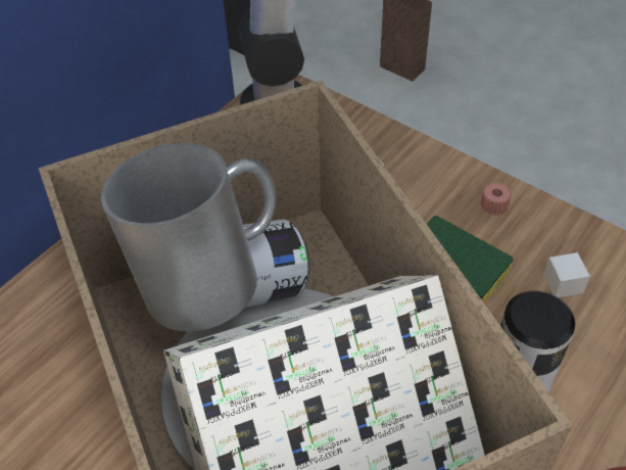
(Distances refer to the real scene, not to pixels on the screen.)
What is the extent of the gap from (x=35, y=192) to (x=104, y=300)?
20.5 centimetres

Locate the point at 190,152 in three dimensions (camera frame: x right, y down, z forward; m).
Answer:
(-0.091, -0.061, 0.602)

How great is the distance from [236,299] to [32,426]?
0.799 feet

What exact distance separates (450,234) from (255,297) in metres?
0.218

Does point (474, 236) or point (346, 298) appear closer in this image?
point (346, 298)

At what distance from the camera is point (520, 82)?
7.720 ft

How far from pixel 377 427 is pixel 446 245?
0.261m

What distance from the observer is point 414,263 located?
0.658 m

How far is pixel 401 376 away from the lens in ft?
1.950

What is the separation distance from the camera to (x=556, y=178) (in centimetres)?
210.3

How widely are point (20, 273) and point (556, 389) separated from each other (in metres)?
0.531

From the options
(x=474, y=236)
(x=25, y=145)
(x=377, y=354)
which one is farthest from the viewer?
(x=25, y=145)

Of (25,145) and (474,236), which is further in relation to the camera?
(25,145)

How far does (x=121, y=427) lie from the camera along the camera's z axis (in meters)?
0.704

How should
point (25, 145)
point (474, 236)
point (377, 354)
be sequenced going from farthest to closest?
point (25, 145) → point (474, 236) → point (377, 354)

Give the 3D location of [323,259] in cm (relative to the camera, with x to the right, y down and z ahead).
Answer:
(1.0, 2.4, 81.6)

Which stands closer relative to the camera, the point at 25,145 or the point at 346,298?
the point at 346,298

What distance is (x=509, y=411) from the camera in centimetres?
58.1

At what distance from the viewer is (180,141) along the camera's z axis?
70.9cm

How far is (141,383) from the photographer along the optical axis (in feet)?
2.390

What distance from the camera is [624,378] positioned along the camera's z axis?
725 mm

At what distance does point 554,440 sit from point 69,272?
508mm

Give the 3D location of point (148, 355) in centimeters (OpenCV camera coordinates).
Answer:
(-15.3, 11.1, 74.8)
